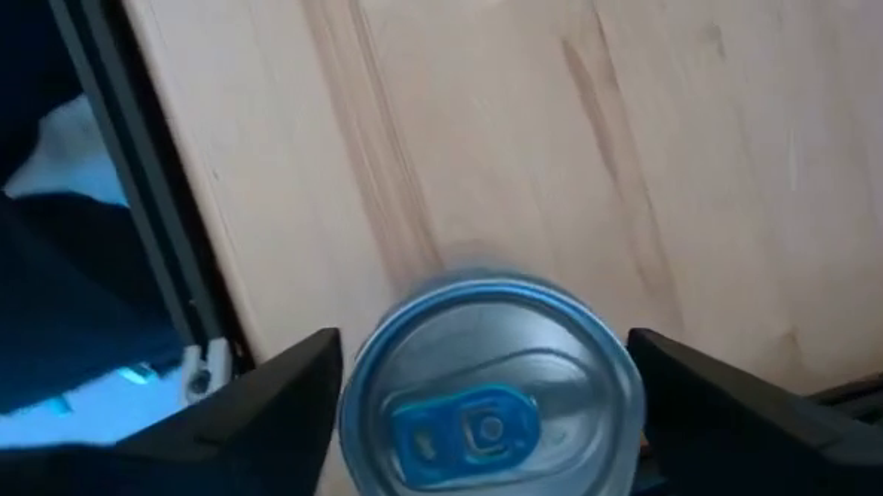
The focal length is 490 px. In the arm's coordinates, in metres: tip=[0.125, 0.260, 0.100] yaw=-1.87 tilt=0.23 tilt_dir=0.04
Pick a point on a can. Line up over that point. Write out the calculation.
Can: at (495, 399)
Spot straight below the gripper: (494, 351)
Error right in the image ≈ 0.000 m
Error up in the image ≈ 0.001 m
Image right, in the arm's axes = (cos(yaw), sin(yaw)) = (cos(-1.87), sin(-1.87)) = (-0.295, -0.956)
Image up, in the arm's axes = (-sin(yaw), cos(yaw)) = (0.956, -0.295)
Move = error right × image right + error up × image up = 0.000 × (-0.295, -0.956) + 0.001 × (0.956, -0.295) = (0.001, 0.000) m
Target = tip + move = (0.125, 0.260) + (0.001, 0.000) = (0.126, 0.260) m
Length of the move = √(0.001² + 0.000²) = 0.001 m
Lined up before the move (within 0.02 m)? 0.001 < 0.02, so yes
